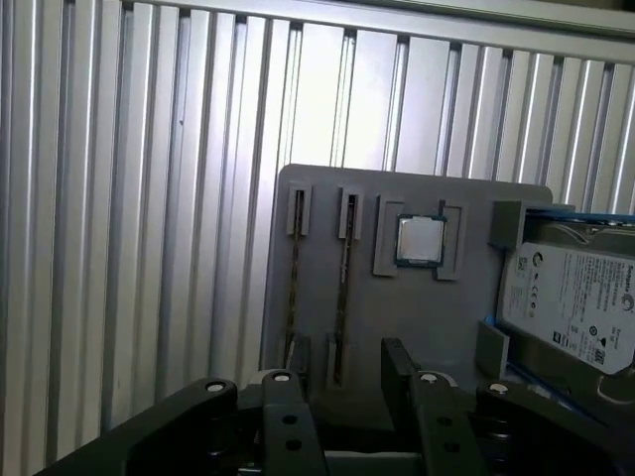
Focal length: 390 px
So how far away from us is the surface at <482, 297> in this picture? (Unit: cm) 29.6 cm
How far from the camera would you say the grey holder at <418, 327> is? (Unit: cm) 29.6 cm
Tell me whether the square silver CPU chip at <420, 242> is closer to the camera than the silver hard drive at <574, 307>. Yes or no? No
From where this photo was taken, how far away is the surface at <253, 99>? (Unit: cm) 28.2 cm
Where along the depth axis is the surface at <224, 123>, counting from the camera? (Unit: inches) 11.2 in
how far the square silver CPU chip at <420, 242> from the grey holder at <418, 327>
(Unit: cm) 6.7 cm
